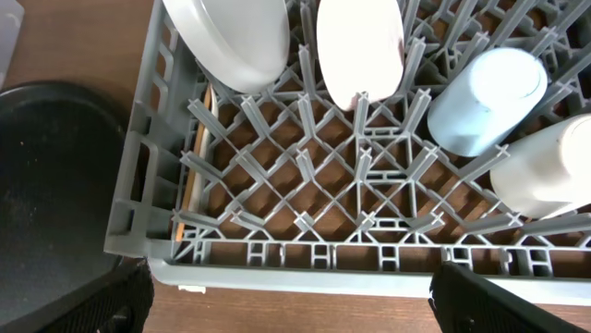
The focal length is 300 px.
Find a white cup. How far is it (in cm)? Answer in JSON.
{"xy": [549, 171], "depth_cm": 22.2}
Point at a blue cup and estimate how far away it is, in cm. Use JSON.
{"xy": [485, 102], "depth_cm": 23.0}
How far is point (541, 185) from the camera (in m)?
0.23
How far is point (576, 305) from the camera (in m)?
0.27
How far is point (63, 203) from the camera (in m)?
0.38
